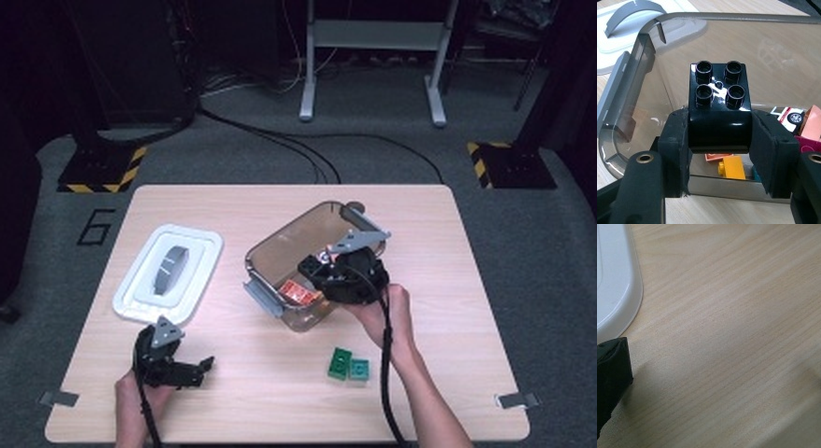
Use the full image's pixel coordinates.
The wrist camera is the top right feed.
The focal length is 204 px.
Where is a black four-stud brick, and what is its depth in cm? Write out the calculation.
Position in the image: (719, 109)
Endpoints: (688, 107), (750, 107)
Size in the image = 750 − 688 = 62 px
Real size ≈ 3.2 cm
Distance = focal length × real size ÷ size in the image = 204 × 3.2 ÷ 62 = 10.5 cm
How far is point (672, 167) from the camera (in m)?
0.074
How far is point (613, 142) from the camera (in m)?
0.128
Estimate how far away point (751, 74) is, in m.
0.250
